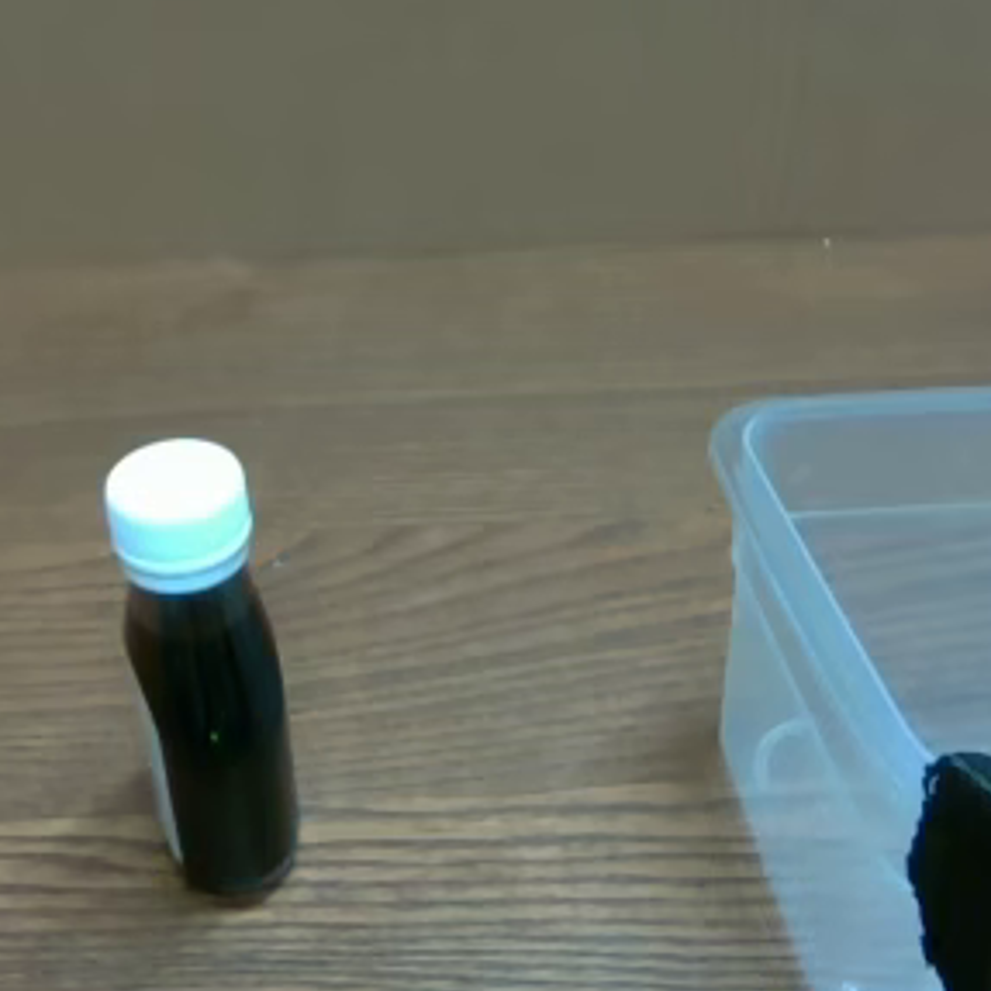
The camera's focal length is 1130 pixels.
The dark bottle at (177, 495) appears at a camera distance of 23.1 cm.
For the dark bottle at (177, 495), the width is 3.0 cm.
